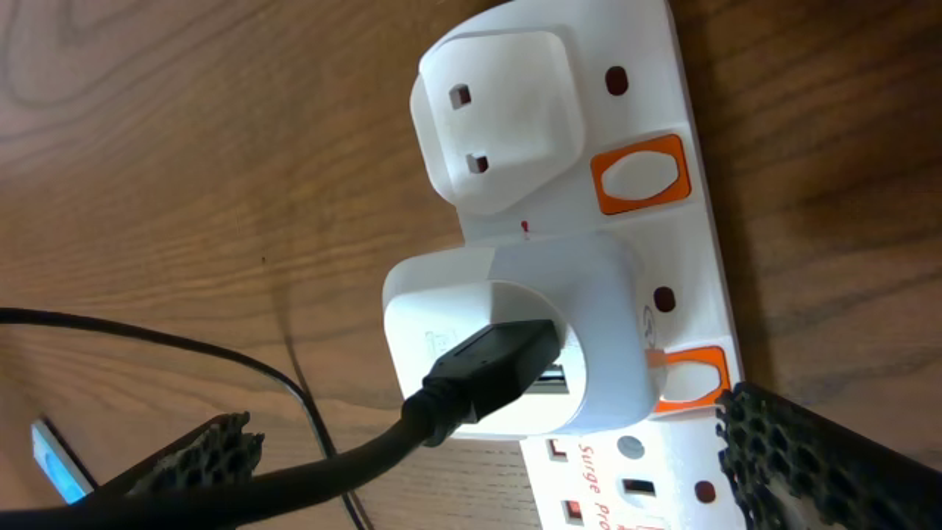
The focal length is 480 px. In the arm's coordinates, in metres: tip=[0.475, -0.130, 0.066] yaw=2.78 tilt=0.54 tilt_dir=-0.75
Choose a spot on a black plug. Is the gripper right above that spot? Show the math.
Black plug: at (486, 373)
Spot straight below the gripper: (501, 402)
Offset right in the image ≈ 0.009 m (measured in the arm's xy plane; from this camera angle, the point appears left of the landing spot)
Offset up in the image ≈ 0.021 m
Image right, in the arm's axes = (cos(yaw), sin(yaw)) = (cos(2.78), sin(2.78)) = (-0.935, 0.354)
Image up, in the arm's axes = (-sin(yaw), cos(yaw)) = (-0.354, -0.935)
Move = offset right * image right + offset up * image up = 0.009 * (-0.935, 0.354) + 0.021 * (-0.354, -0.935) = (-0.016, -0.016) m
Target = tip + move = (0.475, -0.130) + (-0.016, -0.016) = (0.459, -0.146) m
Distance to move = sqrt((-0.016)^2 + (-0.016)^2) = 0.023 m
Lined up (within 0.02 m)? 0.023 >= 0.02, so no
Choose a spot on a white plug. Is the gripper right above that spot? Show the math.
White plug: at (495, 100)
Spot straight below the gripper: (501, 402)
Offset right in the image ≈ -0.016 m
Offset up in the image ≈ 0.068 m
Image right, in the arm's axes = (cos(yaw), sin(yaw)) = (cos(2.78), sin(2.78)) = (-0.935, 0.354)
Image up, in the arm's axes = (-sin(yaw), cos(yaw)) = (-0.354, -0.935)
Move = offset right * image right + offset up * image up = -0.016 * (-0.935, 0.354) + 0.068 * (-0.354, -0.935) = (-0.009, -0.069) m
Target = tip + move = (0.475, -0.130) + (-0.009, -0.069) = (0.466, -0.199) m
Distance to move = sqrt((-0.009)^2 + (-0.069)^2) = 0.070 m
Lined up (within 0.02 m)? 0.070 >= 0.02, so no
